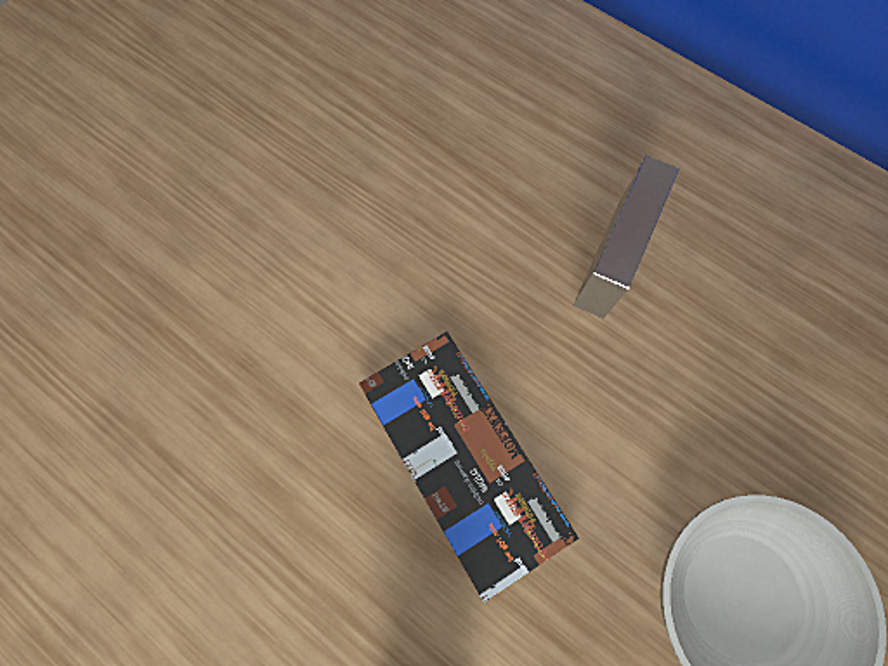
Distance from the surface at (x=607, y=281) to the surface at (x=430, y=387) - 16.2 centimeters
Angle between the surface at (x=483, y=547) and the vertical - 90°
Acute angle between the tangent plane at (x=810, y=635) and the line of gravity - 48°
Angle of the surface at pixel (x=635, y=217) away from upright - 90°
